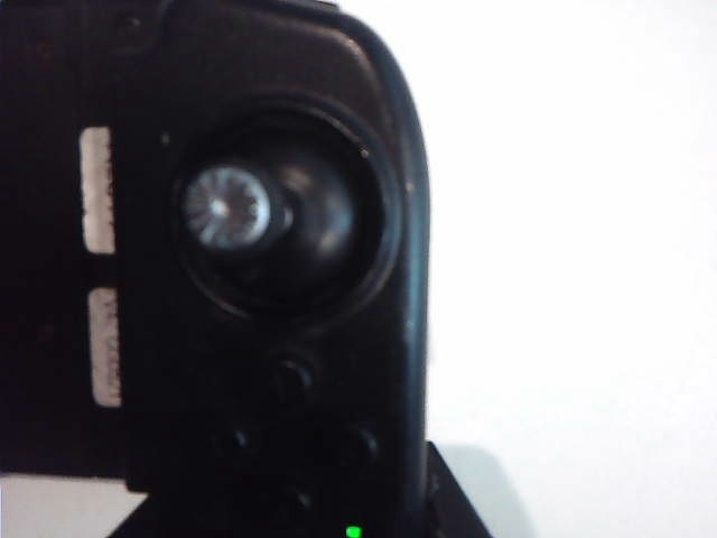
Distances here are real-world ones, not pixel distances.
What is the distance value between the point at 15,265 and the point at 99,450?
1.46 inches

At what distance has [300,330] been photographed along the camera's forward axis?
0.081m

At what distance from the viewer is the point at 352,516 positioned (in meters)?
0.083

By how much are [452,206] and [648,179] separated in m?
0.039

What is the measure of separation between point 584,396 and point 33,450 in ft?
0.367

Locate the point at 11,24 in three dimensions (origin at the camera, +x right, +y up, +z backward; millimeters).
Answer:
(-61, 42, -87)

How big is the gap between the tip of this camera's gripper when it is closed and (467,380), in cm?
3.9

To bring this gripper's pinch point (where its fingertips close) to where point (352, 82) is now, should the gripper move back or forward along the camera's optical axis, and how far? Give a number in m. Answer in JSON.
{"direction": "back", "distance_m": 0.020}

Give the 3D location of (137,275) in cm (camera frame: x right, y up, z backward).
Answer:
(-3.8, -0.1, -8.5)

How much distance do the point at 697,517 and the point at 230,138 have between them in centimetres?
12.6

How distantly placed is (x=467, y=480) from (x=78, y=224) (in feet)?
0.323

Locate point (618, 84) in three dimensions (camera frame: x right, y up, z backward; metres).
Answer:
(0.049, 0.035, -0.099)

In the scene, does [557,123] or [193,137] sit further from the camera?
[557,123]

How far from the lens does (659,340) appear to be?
0.107m

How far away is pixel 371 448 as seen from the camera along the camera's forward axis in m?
0.081

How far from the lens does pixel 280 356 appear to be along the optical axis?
0.082 metres

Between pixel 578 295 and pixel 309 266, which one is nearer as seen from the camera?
pixel 309 266

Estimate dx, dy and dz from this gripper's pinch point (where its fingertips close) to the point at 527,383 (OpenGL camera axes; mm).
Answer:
(45, 11, -17)

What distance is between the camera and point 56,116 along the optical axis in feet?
0.287

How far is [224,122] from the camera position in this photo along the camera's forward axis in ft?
0.263

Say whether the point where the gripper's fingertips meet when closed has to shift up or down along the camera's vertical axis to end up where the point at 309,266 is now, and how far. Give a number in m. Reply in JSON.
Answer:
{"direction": "up", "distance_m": 0.037}

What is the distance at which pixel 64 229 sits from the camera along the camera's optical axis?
90mm

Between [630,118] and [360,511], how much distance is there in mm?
88

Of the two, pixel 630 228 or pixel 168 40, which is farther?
pixel 630 228

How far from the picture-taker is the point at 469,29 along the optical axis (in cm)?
10.2
